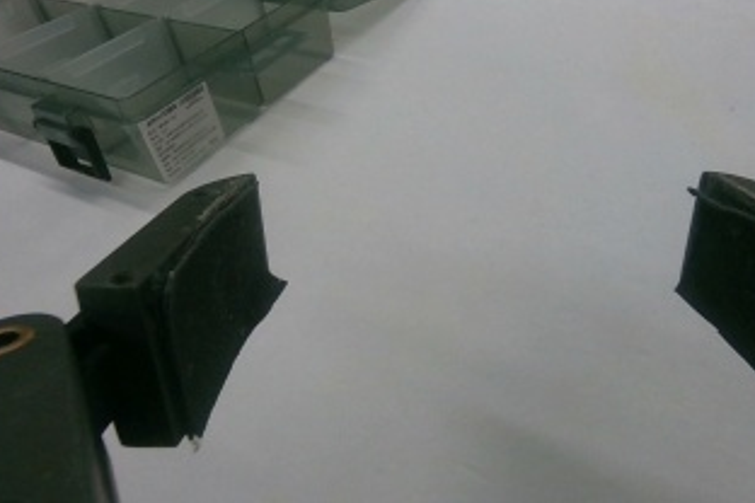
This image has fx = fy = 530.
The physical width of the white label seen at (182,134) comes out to 3 centimeters.
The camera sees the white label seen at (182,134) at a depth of 21 centimeters.
